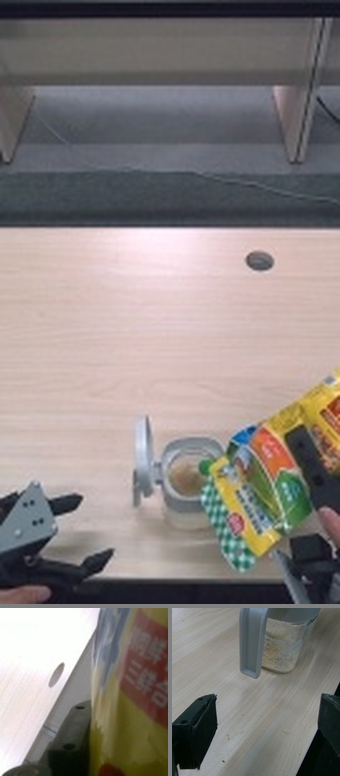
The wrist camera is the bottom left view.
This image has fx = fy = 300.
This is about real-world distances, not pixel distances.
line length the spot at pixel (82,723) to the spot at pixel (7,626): 9 inches
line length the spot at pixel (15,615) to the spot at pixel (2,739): 8 inches
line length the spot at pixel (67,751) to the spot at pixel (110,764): 1 inch
